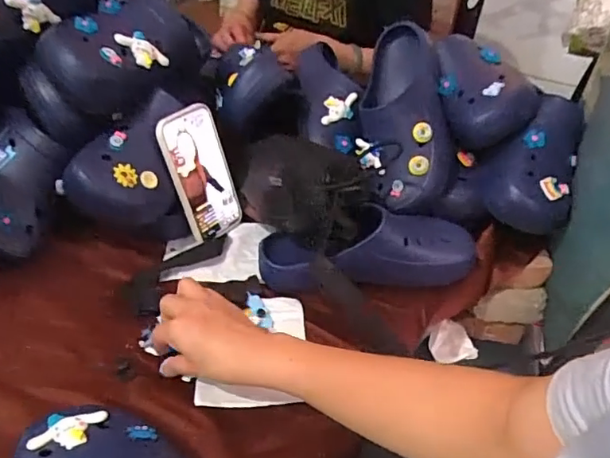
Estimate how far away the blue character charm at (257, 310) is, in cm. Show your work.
Edges: (250, 293), (265, 329)
Physical size across the line of sight ≈ 4.5 cm
Apparent size = sqrt((265 - 250)^2 + (329 - 293)^2) = 39 px
Focal length ≈ 520 px
Distance from the camera = focal length * physical size / apparent size = 520 * 4.5 / 39 = 60.0 cm
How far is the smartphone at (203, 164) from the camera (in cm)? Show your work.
Edges: (179, 110), (220, 236)
Physical size across the line of sight ≈ 17.0 cm
Apparent size = sqrt((220 - 179)^2 + (236 - 110)^2) = 133 px
Distance from the camera = focal length * physical size / apparent size = 520 * 17.0 / 133 = 66.5 cm
